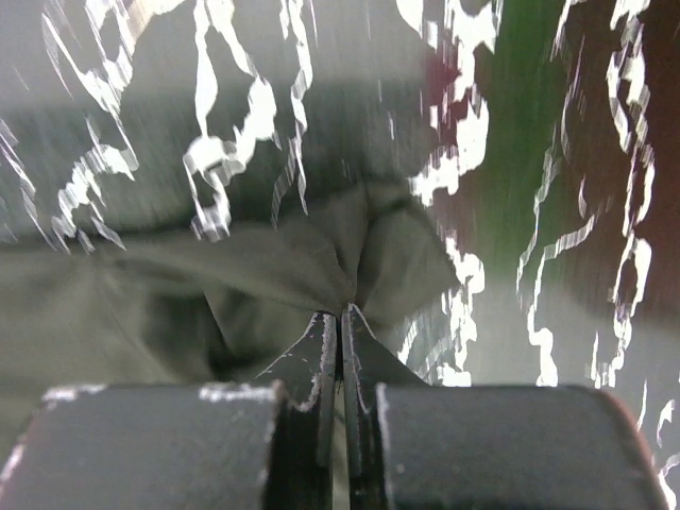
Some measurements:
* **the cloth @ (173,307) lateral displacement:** Left by 9 cm
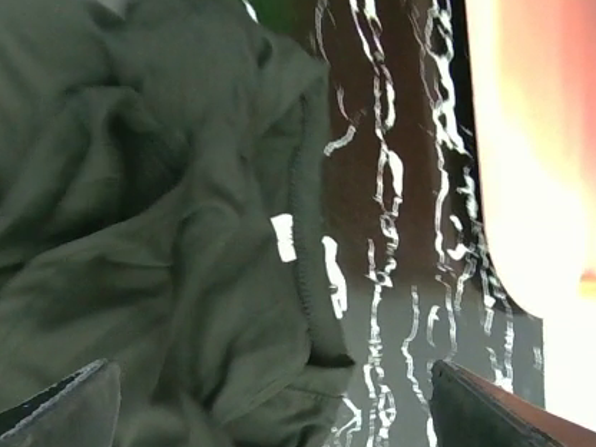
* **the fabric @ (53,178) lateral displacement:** Left by 9 cm
